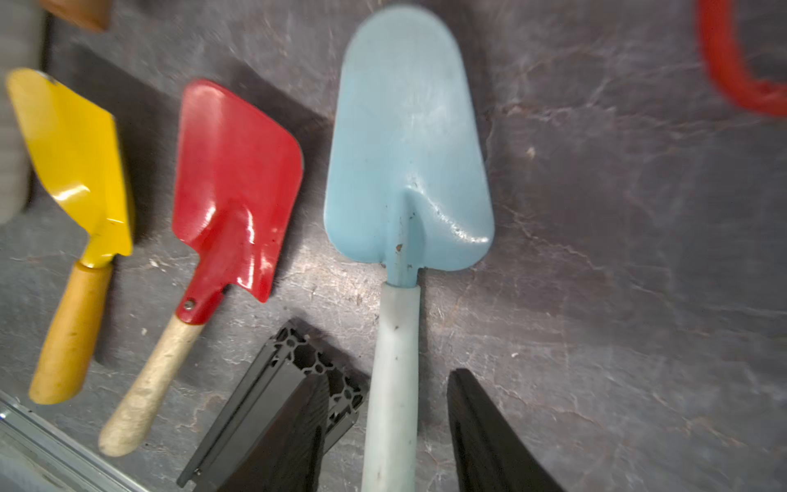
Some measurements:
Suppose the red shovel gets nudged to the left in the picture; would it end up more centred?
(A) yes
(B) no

B

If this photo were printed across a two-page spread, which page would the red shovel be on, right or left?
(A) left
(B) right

A

